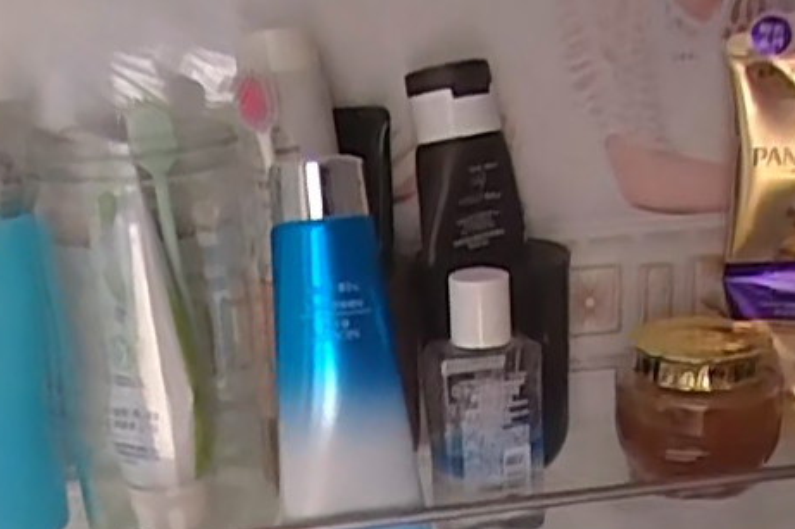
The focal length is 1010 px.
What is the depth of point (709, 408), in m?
0.415
